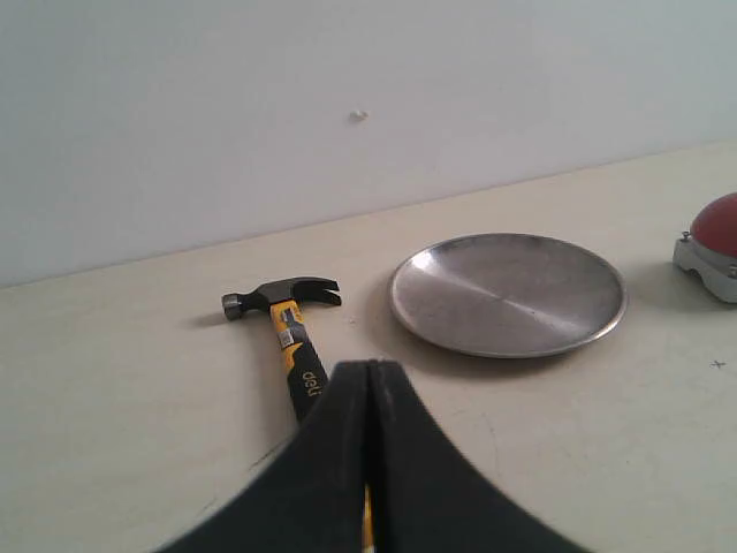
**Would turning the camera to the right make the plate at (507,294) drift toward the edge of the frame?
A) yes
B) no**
B) no

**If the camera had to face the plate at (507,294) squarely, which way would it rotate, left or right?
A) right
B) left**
A) right

